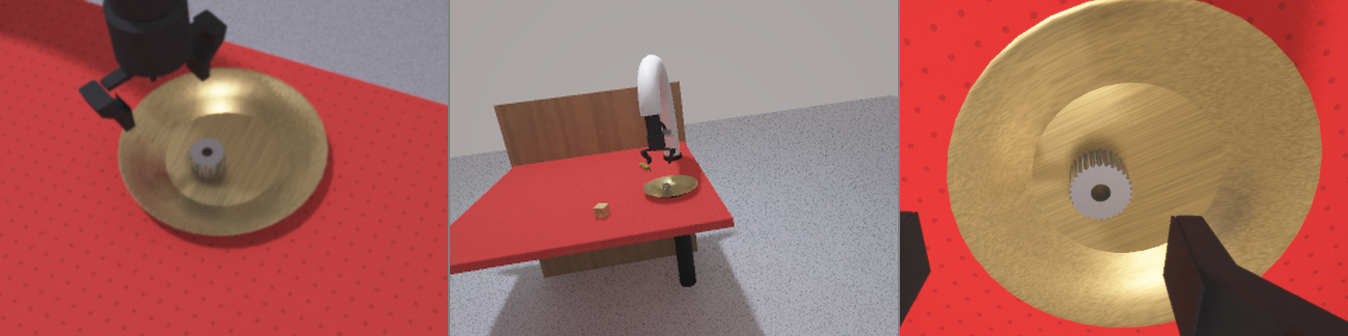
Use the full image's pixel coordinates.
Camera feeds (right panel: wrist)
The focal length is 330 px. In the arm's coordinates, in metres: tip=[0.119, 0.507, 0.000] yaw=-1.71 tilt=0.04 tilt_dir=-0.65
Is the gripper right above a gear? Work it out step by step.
Gear: pixel (1095, 173)
Spot straight below the gripper: (1059, 133)
Gap right in the image ~ 0.020 m
Gap up in the image ~ -0.014 m
Image right, in the arm's axes = (cos(yaw), sin(yaw)) = (cos(-1.71), sin(-1.71)) = (-0.139, -0.990)
Image up, in the arm's axes = (-sin(yaw), cos(yaw)) = (0.990, -0.139)
Move = gap right * image right + gap up * image up = 0.020 * (-0.139, -0.990) + (-0.014) * (0.990, -0.139) = (-0.017, -0.018) m
Goal = tip + move = (0.119, 0.507) + (-0.017, -0.018) = (0.102, 0.489) m
Length of the move = sqrt((-0.017)**2 + (-0.018)**2) = 0.025 m
Lined up (within 0.02 m)? 0.025 >= 0.02, so no
